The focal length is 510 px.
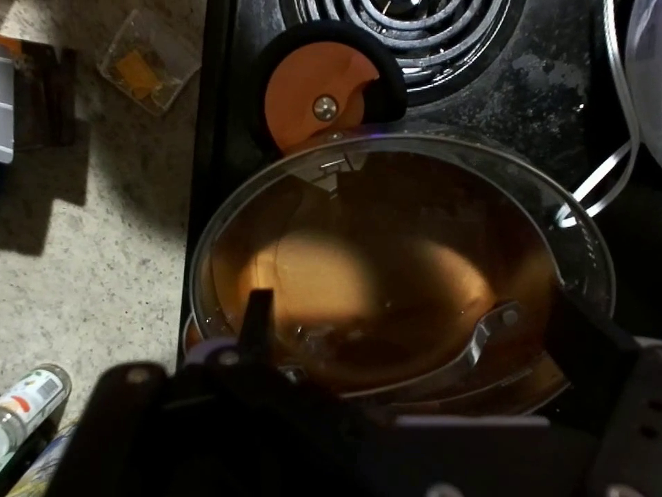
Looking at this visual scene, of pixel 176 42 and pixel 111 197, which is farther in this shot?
pixel 111 197

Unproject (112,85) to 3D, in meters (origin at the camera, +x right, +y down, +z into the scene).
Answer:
(-0.195, -0.145, 0.445)

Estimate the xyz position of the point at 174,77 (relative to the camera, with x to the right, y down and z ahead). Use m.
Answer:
(-0.137, -0.149, 0.438)

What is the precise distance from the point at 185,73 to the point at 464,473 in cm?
43.0

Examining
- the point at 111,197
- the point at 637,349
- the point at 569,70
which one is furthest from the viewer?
the point at 111,197

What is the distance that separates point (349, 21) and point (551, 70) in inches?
6.32

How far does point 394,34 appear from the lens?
38.5cm

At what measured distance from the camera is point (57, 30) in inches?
17.08

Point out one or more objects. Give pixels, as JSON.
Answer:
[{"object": "lid", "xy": [393, 201]}]

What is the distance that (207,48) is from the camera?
39.1 centimetres

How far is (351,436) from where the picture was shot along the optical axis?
0.084 metres

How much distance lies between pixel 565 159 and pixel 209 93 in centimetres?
29.1

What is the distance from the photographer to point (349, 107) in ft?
0.819

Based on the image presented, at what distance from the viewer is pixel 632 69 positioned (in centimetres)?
36.3

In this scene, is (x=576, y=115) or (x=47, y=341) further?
(x=47, y=341)

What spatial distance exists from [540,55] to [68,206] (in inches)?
17.02

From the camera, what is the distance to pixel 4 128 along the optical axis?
323 mm

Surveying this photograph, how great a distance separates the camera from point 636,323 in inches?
18.25
